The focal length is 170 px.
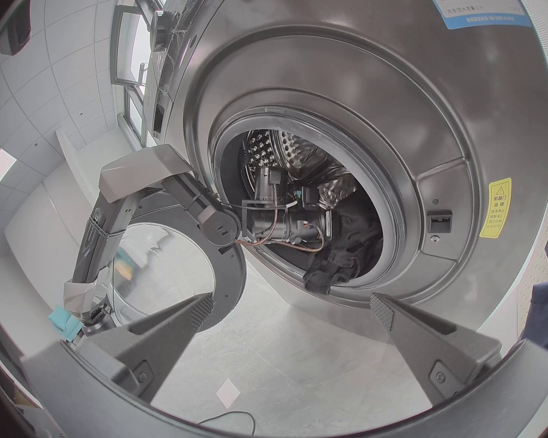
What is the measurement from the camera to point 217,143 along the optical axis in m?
0.221

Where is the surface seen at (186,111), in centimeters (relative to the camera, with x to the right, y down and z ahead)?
(-13.4, -15.9, 21.1)

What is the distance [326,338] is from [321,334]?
2.2 cm

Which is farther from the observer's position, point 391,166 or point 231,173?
point 231,173

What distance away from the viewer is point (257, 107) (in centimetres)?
14.5

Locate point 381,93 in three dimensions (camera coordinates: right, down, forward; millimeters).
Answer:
(68, -81, 79)

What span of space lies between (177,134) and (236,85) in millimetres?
196

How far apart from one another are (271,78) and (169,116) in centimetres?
23.4

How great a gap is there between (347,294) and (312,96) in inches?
12.85

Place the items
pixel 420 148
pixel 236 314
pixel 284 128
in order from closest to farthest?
pixel 420 148 → pixel 284 128 → pixel 236 314

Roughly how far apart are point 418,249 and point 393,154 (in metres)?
0.106

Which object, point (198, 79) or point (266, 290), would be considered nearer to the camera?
point (198, 79)

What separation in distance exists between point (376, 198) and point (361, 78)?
3.77 inches

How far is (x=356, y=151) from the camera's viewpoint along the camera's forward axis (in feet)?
0.380

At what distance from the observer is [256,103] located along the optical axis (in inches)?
5.77

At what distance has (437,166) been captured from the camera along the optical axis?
0.084m

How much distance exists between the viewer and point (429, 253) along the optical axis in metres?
0.130

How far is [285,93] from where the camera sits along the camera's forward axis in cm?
12.2

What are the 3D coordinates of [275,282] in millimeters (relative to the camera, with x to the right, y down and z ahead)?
(2, 208, 539)

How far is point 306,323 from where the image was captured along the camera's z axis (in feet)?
1.806

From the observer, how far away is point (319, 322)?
1.728 ft

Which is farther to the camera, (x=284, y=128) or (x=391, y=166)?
(x=284, y=128)

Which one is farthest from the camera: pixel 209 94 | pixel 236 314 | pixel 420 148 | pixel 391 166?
pixel 236 314
